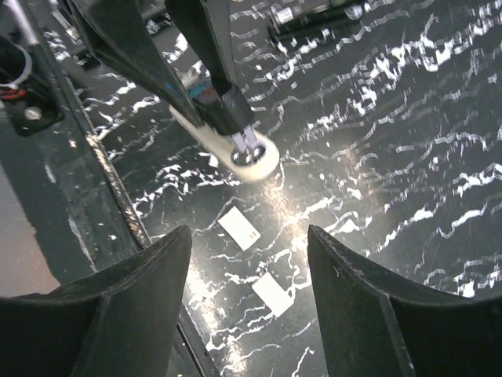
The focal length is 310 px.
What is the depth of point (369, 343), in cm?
7.1
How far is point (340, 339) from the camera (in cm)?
9.3
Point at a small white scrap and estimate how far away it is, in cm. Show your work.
Pixel: (267, 288)
Opposite edges: (259, 278), (285, 309)
Apparent size = √((285 − 259)² + (309 − 278)²) = 40 px
Real size ≈ 5.4 cm
Depth = focal length × real size ÷ apparent size = 310 × 5.4 ÷ 40 = 41.9 cm
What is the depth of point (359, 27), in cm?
47.5
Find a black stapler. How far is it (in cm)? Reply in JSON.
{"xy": [292, 23], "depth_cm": 44.1}
